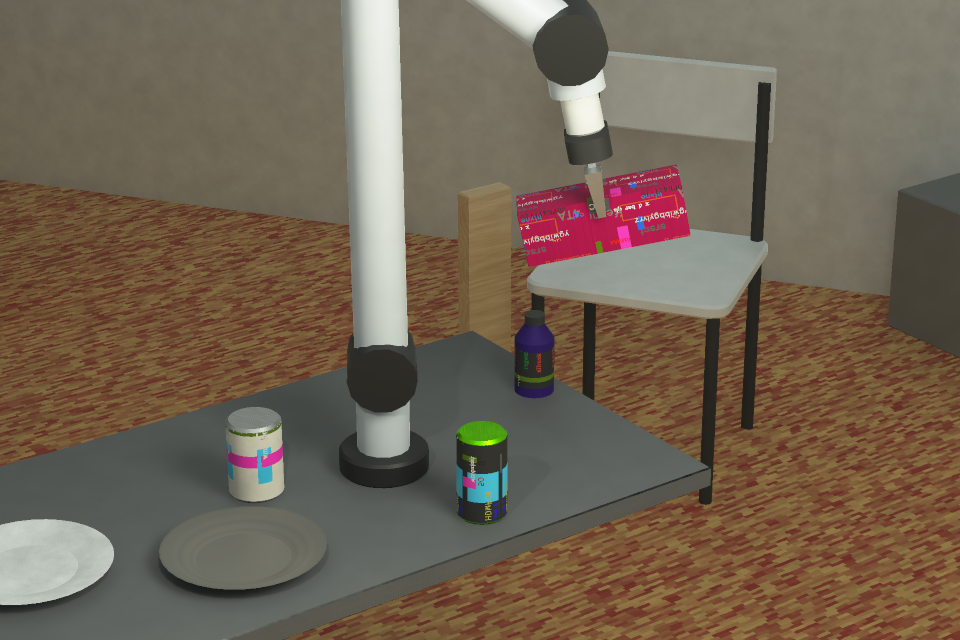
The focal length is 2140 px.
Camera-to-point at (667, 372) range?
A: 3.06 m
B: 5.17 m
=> B: 5.17 m
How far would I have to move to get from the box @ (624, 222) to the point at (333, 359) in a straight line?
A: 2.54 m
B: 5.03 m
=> A: 2.54 m
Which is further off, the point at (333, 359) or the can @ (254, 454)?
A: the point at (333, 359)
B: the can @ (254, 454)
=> A: the point at (333, 359)
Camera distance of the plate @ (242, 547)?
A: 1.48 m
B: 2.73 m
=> B: 2.73 m
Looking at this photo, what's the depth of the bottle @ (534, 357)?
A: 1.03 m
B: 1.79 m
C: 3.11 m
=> C: 3.11 m
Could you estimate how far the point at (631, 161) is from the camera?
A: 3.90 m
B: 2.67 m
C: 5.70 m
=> C: 5.70 m
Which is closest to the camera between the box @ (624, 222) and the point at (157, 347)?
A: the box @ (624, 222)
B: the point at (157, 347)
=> A: the box @ (624, 222)
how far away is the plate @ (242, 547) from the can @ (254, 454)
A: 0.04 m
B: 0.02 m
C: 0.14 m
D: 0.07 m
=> C: 0.14 m
